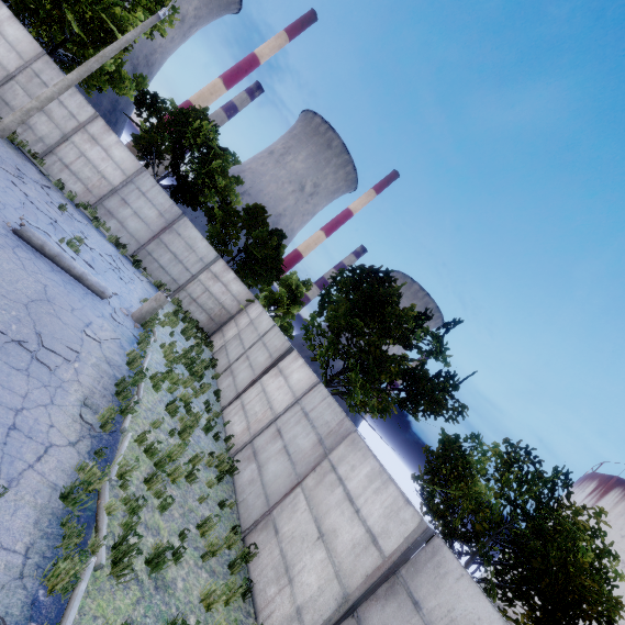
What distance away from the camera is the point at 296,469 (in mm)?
8979

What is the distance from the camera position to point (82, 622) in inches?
162

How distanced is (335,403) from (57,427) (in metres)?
6.46

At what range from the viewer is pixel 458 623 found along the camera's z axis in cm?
493

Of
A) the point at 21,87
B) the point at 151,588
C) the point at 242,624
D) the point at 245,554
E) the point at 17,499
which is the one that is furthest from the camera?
the point at 21,87

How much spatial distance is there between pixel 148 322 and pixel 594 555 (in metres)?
16.5

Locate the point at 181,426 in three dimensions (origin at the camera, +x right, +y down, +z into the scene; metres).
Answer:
(-3.63, 3.17, 9.73)

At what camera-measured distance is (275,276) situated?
25.2m

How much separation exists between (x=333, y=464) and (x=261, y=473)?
99.8 inches

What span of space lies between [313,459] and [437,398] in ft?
20.9

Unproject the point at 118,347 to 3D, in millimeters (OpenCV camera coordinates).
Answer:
(-5562, 1009, 10041)

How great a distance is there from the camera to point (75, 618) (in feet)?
13.3

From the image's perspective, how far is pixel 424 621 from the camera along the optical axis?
5167 mm

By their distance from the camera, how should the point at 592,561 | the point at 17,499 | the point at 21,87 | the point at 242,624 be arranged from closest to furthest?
the point at 17,499, the point at 242,624, the point at 592,561, the point at 21,87

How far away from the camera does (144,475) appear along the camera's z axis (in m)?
6.97

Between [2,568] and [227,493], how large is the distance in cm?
600

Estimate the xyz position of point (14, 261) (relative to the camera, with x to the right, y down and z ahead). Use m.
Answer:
(-7.30, -1.24, 8.62)

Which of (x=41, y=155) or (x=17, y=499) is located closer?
(x=17, y=499)

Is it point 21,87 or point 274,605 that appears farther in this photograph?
point 21,87

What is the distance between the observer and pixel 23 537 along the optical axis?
4.21 meters

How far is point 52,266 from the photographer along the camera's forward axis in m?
10.2

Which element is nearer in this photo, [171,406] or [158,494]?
[158,494]

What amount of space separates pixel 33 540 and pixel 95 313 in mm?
7333
